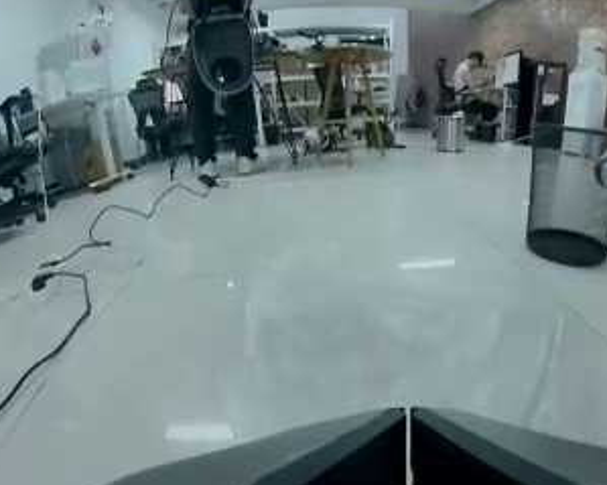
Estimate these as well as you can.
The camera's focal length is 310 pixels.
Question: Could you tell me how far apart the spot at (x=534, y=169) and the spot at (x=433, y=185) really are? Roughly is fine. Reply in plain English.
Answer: Straight-line distance, the spot at (x=534, y=169) to the spot at (x=433, y=185): 0.72 metres.

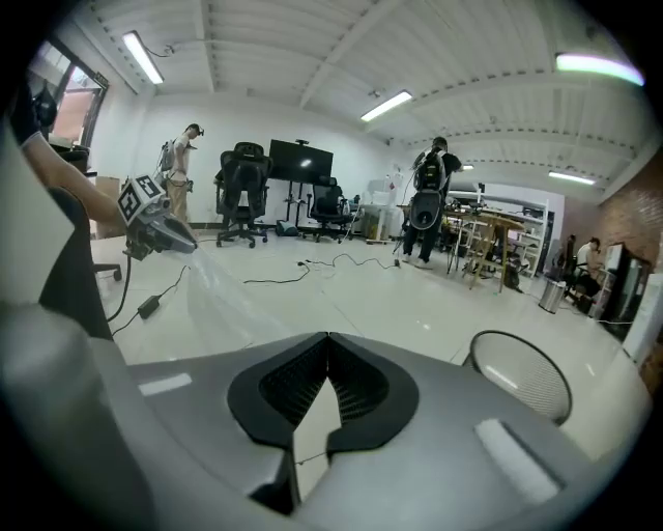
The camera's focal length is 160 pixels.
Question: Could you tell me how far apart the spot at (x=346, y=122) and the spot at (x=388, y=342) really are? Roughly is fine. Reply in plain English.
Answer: Straight-line distance, the spot at (x=346, y=122) to the spot at (x=388, y=342): 4.45 metres.

